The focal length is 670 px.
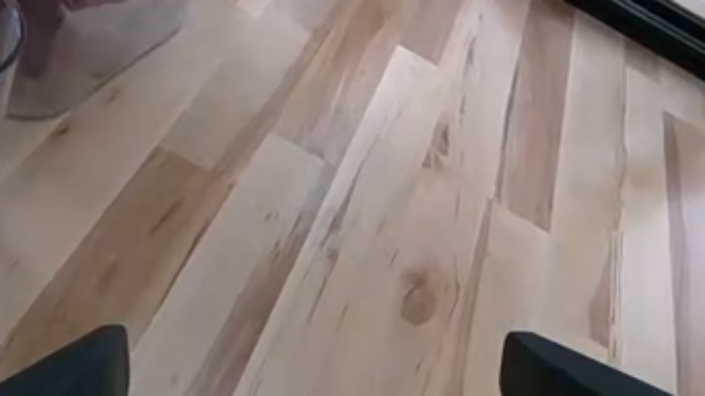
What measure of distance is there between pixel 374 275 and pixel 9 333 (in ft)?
0.573

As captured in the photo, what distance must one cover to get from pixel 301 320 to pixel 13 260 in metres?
0.128

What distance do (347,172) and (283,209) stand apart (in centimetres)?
5.4

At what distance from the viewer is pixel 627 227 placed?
0.464m

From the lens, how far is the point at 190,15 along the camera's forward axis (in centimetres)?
40.6

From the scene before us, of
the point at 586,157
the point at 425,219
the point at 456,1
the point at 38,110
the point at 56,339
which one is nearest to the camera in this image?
the point at 56,339

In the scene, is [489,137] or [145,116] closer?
[145,116]

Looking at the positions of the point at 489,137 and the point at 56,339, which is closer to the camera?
the point at 56,339

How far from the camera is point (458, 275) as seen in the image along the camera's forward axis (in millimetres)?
367

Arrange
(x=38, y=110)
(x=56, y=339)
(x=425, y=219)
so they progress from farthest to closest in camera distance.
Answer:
1. (x=425, y=219)
2. (x=38, y=110)
3. (x=56, y=339)

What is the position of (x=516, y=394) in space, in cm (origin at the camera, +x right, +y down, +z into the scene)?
(2.5, 3.1, 10.5)

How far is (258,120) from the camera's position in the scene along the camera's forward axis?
375 millimetres

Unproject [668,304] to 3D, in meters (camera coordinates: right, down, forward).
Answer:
(0.193, 0.066, 0.432)

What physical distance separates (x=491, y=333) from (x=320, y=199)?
11.3 cm

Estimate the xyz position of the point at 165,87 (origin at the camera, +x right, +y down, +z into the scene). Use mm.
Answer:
(-102, -60, 359)

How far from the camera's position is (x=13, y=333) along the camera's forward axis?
24.0 cm

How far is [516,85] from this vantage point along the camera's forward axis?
0.520m

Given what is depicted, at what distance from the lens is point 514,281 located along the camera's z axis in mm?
384

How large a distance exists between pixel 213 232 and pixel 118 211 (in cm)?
4.5

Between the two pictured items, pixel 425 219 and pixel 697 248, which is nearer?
pixel 425 219

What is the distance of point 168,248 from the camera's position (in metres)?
0.296

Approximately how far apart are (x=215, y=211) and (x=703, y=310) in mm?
319

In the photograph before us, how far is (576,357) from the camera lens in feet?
0.319
